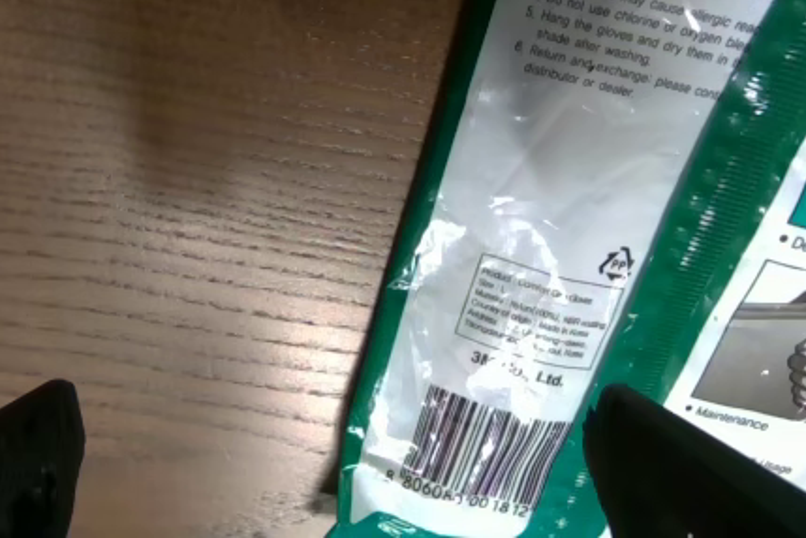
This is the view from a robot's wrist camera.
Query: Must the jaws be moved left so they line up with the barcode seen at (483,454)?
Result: Nope.
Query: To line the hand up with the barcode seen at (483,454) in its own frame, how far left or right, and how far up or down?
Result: Right 39 millimetres; down 51 millimetres.
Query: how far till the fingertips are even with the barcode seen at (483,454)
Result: Approximately 38 millimetres.
